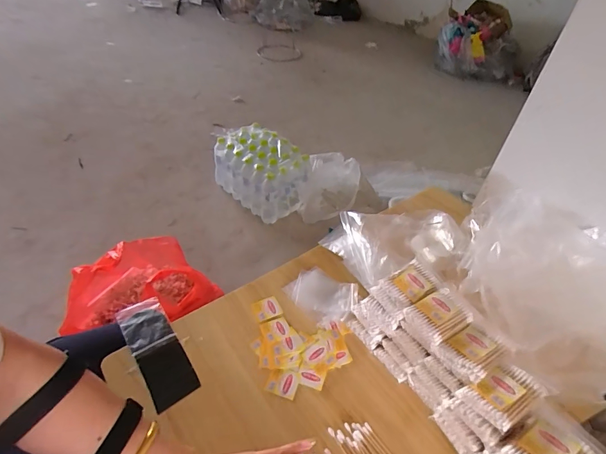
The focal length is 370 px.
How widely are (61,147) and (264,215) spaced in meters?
1.095

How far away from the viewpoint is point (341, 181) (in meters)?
1.567

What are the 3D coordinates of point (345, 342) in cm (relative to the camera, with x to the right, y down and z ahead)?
(6.6, 18.1, 57.7)

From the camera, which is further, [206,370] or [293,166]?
[293,166]

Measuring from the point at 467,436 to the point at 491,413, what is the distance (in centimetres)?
7.2

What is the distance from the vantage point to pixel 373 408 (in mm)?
506

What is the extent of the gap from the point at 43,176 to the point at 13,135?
39.9 centimetres

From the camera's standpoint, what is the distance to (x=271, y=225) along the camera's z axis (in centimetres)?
152.8

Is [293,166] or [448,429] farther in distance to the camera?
[293,166]

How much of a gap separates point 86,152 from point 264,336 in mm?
1640

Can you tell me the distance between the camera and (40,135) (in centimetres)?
184.2

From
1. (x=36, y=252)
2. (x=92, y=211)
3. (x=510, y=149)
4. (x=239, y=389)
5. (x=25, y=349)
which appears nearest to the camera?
(x=25, y=349)

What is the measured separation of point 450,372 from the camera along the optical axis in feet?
1.511

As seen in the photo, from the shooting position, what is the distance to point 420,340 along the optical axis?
0.507 metres

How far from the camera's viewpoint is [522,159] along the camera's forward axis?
739 mm

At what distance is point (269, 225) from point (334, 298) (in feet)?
3.041

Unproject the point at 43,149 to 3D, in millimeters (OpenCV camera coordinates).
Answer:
(-1271, -379, 1781)

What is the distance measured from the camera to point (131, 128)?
1868 millimetres

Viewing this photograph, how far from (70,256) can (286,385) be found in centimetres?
115.6

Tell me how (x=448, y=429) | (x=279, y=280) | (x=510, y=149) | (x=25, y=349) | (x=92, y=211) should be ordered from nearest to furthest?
(x=25, y=349) → (x=448, y=429) → (x=279, y=280) → (x=510, y=149) → (x=92, y=211)

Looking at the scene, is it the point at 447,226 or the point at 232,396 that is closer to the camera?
the point at 232,396

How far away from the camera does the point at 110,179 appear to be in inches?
64.58

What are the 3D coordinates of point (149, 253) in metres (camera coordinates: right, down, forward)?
(-0.452, 0.078, 1.077)
